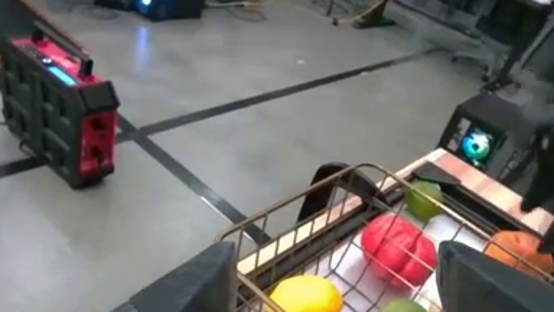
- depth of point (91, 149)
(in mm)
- 1682 millimetres
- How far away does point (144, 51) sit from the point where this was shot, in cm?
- 293.3 centimetres
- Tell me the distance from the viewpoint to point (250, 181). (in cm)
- 205.9 centimetres
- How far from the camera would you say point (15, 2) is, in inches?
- 119.6 inches
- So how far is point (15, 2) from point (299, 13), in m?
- 2.363 metres
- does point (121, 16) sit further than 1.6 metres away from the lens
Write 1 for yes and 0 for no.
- 1
